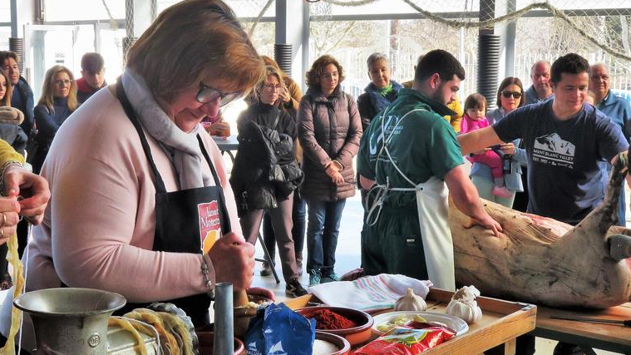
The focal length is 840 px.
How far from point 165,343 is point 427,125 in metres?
2.24

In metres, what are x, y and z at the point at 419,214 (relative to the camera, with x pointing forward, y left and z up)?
(3.63, -0.44, -0.16)

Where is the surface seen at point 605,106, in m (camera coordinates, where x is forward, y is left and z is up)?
(5.97, -2.02, 0.49)

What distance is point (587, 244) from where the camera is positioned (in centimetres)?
324

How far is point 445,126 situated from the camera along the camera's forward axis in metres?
3.61

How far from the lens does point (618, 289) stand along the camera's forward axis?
10.3 feet

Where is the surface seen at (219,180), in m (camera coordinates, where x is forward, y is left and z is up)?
(2.09, 0.24, -0.01)

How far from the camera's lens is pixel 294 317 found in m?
1.57

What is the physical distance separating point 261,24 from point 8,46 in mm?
5116

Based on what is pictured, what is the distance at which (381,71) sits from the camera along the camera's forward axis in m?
6.57

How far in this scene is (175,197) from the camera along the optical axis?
75.2 inches

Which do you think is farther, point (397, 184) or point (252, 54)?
point (397, 184)

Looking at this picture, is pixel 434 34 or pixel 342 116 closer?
pixel 342 116

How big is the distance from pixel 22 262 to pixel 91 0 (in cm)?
1061

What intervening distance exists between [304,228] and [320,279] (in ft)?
2.08

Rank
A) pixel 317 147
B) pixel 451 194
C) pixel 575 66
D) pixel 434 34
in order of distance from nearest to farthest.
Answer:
1. pixel 451 194
2. pixel 575 66
3. pixel 317 147
4. pixel 434 34

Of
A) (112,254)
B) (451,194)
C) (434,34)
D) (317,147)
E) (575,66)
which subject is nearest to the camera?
(112,254)

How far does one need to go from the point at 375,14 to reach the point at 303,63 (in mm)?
1021

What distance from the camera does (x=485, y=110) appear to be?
7.07 m

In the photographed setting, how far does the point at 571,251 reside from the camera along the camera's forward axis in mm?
3268

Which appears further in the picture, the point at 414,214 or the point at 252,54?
the point at 414,214

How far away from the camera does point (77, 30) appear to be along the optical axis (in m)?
12.2

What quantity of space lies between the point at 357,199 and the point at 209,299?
824cm
